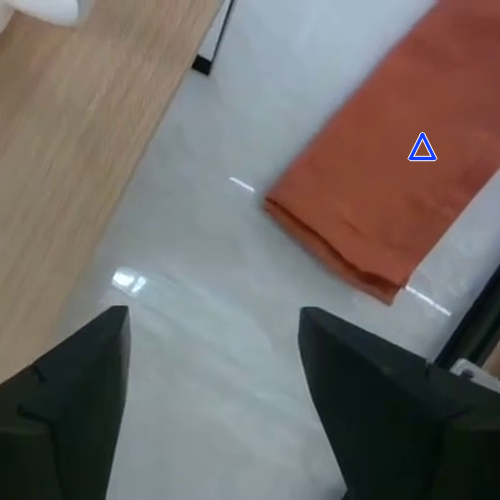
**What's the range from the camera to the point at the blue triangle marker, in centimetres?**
32.9cm

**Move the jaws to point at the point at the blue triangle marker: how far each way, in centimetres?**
16.4cm to the right; 1.2cm up

